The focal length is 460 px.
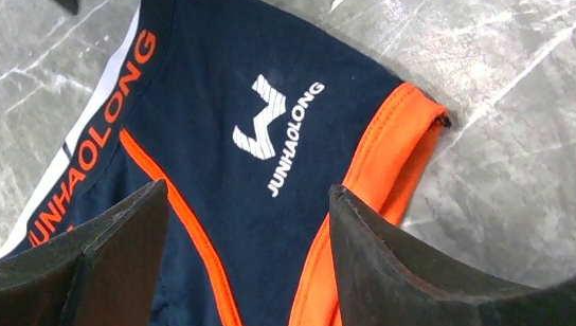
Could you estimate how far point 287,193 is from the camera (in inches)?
8.30

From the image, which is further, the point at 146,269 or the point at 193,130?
the point at 193,130

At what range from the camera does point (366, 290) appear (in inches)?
3.67

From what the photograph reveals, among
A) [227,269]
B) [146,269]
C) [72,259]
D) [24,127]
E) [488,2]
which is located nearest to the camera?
[72,259]

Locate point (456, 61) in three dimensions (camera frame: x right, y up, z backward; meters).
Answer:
(0.065, 0.039, -0.178)

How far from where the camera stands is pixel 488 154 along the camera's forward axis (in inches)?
6.82

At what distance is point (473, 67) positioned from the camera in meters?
0.174

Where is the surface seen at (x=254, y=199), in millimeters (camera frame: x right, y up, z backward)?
(-16, -17, -221)

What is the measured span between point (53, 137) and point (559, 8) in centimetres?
31.5

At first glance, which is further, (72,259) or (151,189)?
(151,189)

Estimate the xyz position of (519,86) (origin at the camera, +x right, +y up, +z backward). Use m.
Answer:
(0.082, 0.028, -0.167)

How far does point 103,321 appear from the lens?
9.0 cm

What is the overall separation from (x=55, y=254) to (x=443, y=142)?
0.472 feet

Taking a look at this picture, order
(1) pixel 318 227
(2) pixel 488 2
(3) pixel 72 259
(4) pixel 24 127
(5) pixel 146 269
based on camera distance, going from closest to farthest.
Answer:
(3) pixel 72 259 < (5) pixel 146 269 < (2) pixel 488 2 < (1) pixel 318 227 < (4) pixel 24 127

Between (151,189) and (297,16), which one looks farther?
(297,16)

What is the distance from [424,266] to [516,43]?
4.65 inches

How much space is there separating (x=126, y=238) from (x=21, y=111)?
1.007 feet

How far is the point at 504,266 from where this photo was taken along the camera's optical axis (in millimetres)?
173

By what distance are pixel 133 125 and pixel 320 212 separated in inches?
5.09

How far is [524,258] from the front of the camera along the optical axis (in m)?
0.169

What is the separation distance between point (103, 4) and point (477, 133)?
24.3 centimetres

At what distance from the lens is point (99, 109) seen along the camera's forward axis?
285 mm

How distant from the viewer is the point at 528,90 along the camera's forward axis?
0.165m
